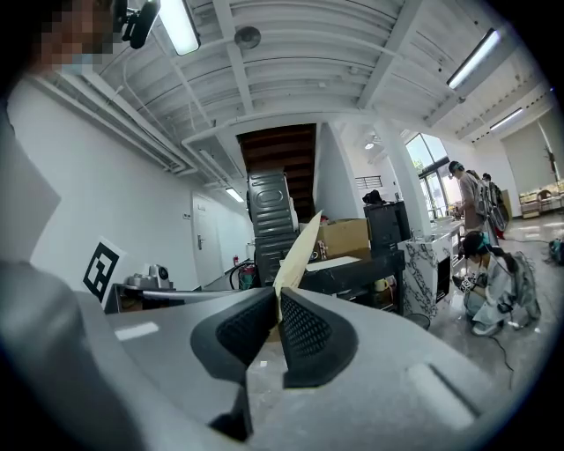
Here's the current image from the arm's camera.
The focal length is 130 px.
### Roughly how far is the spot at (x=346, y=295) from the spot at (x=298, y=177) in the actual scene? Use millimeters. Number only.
2172

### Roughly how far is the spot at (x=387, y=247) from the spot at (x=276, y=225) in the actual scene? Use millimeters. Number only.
1517

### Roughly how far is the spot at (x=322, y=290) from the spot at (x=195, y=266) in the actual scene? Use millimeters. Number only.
2527

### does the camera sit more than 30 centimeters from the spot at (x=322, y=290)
Yes.

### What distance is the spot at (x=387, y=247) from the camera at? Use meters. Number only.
1.487

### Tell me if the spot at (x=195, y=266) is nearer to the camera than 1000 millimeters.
No.

